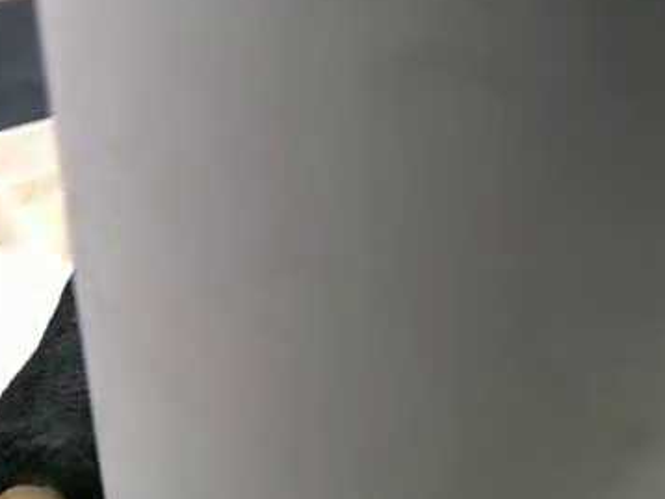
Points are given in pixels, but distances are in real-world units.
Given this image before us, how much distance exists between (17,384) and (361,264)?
4.0cm

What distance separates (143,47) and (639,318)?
3.8cm

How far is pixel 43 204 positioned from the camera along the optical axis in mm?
304

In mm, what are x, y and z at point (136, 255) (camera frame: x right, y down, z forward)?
(-15, 0, 55)

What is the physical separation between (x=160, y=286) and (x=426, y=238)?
0.78 inches

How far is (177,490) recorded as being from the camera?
0.064m

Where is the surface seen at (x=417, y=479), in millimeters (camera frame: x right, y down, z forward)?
(6, 18, 60)

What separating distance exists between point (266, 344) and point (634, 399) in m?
0.027

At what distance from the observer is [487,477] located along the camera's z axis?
0.060 m

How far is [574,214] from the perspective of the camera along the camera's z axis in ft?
0.162

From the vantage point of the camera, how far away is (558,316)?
0.053 meters

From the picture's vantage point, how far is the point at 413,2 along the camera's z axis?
4.4cm

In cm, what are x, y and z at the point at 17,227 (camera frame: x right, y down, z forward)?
(-12.7, -0.9, 29.0)

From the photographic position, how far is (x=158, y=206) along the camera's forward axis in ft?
0.172

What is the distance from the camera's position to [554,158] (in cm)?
4.8

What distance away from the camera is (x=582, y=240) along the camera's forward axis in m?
0.050
